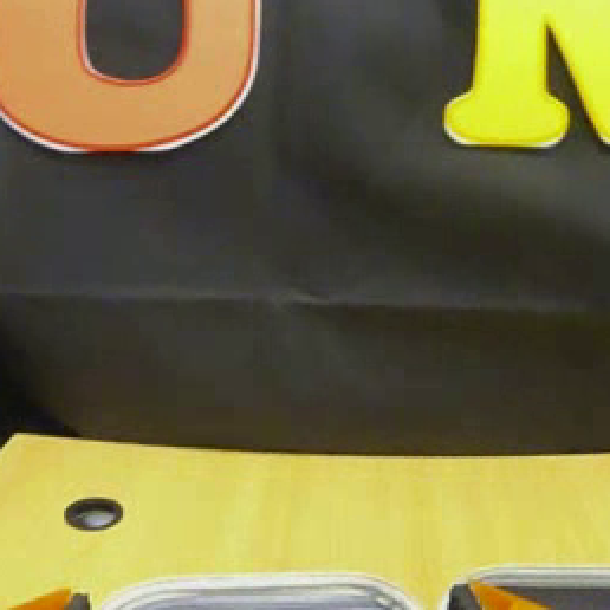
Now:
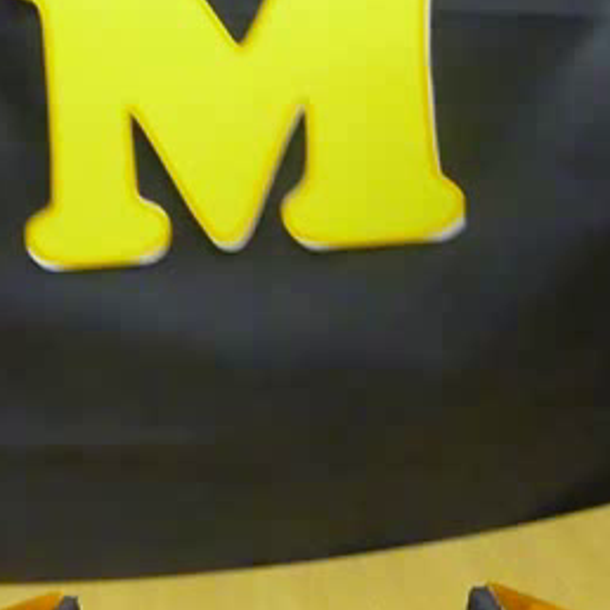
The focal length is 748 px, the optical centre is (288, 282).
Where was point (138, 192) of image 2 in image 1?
[545, 88]
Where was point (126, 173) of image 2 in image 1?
[538, 71]
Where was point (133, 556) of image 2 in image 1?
[483, 425]
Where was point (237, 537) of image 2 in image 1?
[567, 418]
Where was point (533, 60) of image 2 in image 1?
out of view
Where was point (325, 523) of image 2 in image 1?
out of view
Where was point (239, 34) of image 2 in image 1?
out of view
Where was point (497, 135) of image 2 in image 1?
out of view
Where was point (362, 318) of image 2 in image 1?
out of view
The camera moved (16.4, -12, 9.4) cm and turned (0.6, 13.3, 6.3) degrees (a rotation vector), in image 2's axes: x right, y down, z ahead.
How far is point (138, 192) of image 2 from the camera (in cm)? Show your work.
Same point in image 1: (545, 88)
Lens distortion: too large to triangulate
Depth by eye: about 52.8 cm
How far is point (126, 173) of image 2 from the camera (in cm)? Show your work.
Same point in image 1: (538, 71)
Lens distortion: too large to triangulate
Depth by eye: about 52.3 cm
